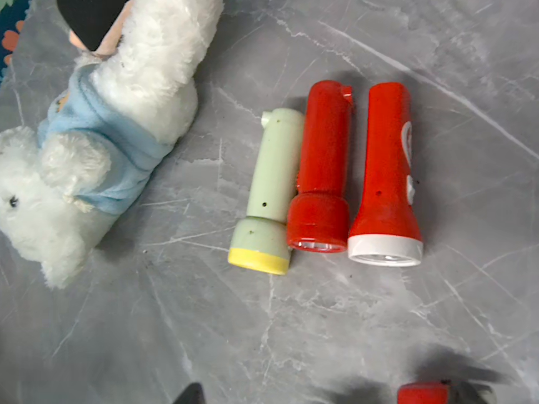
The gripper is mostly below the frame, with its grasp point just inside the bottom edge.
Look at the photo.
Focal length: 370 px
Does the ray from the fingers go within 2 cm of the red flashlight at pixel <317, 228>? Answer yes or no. No
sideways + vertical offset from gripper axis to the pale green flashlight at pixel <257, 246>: 4.4 cm left and 6.4 cm down
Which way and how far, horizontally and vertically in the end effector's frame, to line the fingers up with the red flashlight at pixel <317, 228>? 0.2 cm left and 4.6 cm down
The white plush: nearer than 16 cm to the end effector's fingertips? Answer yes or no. No
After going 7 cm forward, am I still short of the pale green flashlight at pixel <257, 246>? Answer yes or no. Yes
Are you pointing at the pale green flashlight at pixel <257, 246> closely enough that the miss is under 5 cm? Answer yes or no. No
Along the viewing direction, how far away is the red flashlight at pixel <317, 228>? Approx. 25.2 cm
